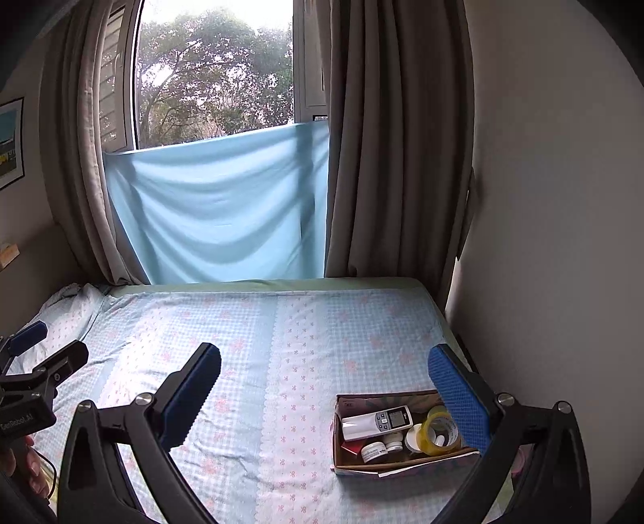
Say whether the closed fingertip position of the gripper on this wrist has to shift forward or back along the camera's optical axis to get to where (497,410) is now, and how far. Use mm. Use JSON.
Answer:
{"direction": "back", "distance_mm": 68}

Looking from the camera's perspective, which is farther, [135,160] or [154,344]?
[135,160]

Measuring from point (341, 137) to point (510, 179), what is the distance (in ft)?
1.918

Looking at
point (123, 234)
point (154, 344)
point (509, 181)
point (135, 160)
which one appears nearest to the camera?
point (509, 181)

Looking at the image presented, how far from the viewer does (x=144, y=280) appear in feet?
3.976

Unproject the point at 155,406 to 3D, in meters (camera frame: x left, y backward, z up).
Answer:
(0.059, -0.062, -0.046)

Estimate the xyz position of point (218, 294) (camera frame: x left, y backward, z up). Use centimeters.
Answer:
(42.1, -93.8, -7.6)

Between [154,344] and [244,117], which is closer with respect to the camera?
[154,344]

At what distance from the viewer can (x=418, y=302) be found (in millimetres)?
874

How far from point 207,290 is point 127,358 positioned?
45.2 centimetres

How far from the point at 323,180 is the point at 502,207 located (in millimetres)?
737

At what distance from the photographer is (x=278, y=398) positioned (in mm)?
593

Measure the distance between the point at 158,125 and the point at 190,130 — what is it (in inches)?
8.07

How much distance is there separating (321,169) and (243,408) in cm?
94.7

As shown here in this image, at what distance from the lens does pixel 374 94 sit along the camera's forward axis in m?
0.644

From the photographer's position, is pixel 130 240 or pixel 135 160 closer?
pixel 135 160

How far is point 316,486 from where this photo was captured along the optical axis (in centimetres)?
39.2

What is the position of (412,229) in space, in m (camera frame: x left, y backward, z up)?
(-0.370, -0.962, 0.192)

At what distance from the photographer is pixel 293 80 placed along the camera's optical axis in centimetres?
79.7

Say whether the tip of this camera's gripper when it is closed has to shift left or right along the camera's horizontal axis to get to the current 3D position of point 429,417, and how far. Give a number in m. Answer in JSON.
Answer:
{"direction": "right", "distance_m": 0.227}

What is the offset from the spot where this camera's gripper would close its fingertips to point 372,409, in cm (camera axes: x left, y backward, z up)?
(-11.8, -38.9, -28.1)

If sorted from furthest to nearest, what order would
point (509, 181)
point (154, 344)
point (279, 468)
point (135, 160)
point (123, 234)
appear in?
point (123, 234) > point (135, 160) > point (154, 344) > point (509, 181) > point (279, 468)

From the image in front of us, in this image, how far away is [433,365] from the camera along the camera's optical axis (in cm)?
11.1

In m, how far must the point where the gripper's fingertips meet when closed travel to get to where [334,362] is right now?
0.597

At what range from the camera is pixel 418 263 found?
1057mm

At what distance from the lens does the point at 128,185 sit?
938mm

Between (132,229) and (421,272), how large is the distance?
1.534 meters
